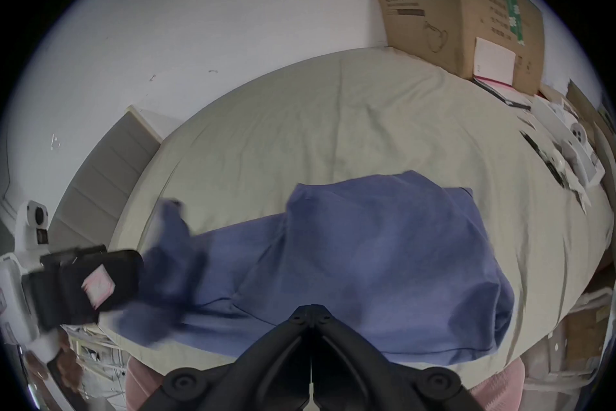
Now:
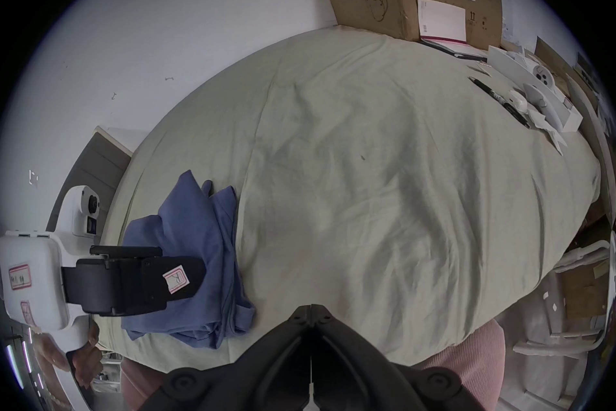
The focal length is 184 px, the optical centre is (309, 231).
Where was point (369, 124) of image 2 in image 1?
[449, 172]
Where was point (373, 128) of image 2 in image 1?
[453, 177]
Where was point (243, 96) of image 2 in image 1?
[306, 107]
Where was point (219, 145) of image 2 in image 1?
[287, 156]
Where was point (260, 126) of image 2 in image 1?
[337, 146]
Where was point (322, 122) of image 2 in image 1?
[406, 159]
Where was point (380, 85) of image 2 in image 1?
[452, 129]
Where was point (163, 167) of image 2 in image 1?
[208, 164]
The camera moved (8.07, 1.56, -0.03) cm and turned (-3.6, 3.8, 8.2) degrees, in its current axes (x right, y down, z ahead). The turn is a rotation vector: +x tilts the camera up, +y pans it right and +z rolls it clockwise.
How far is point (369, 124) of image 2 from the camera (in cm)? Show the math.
Match in image 1: (449, 172)
Lens distortion: too large to triangulate
Estimated depth ≈ 18.4 cm
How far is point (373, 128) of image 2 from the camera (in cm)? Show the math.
Match in image 1: (453, 177)
Lens distortion: too large to triangulate
Estimated depth ≈ 18.0 cm
